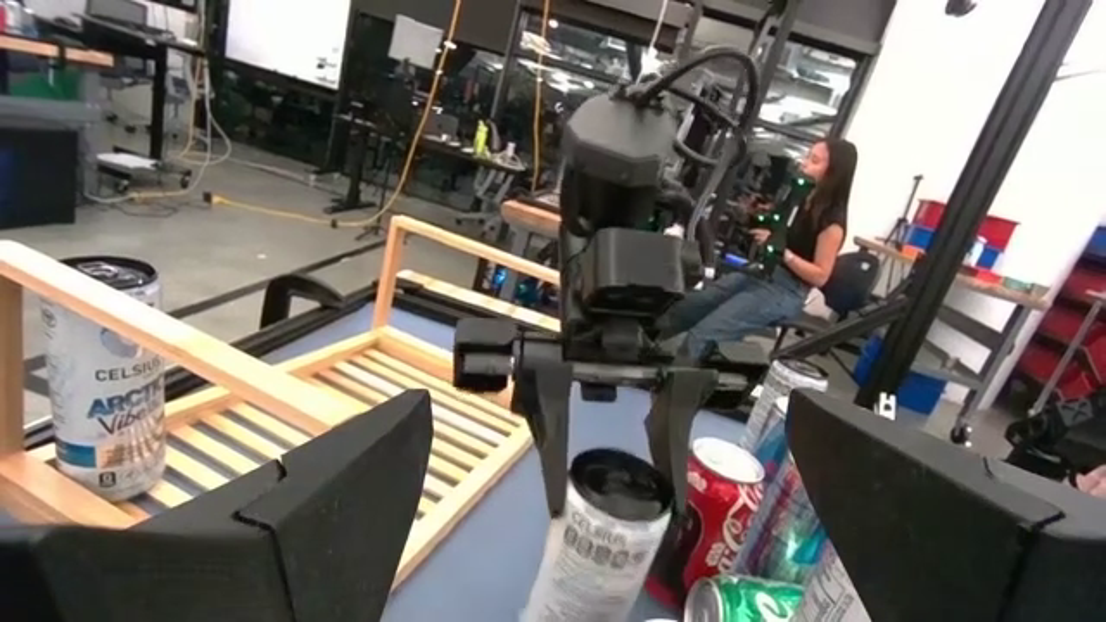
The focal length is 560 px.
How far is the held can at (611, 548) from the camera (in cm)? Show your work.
Real size ≈ 5.3 cm
Edge pixels: (550, 528), (653, 563)
Size in pixels = √((653 − 550)² + (563 − 528)²) = 109 px
Depth = focal length × real size ÷ size in pixels = 560 × 5.3 ÷ 109 = 27.2 cm
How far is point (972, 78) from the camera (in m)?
3.189
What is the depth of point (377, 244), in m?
3.435
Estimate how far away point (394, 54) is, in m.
3.165
